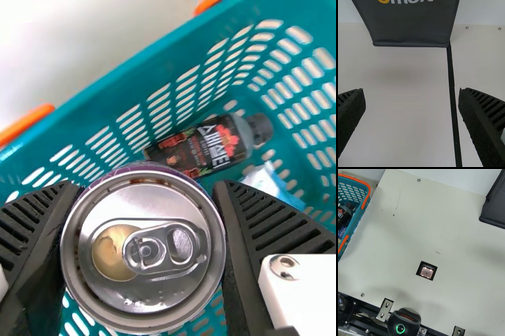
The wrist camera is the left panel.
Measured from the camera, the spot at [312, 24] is 9.8 in away.
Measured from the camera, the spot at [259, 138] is 13.6 in away.
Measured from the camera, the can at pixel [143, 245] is 3.7 in away.
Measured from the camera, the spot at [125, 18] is 11.7 in away.
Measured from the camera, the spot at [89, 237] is 3.7 in away.
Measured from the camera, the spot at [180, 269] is 3.7 in away.
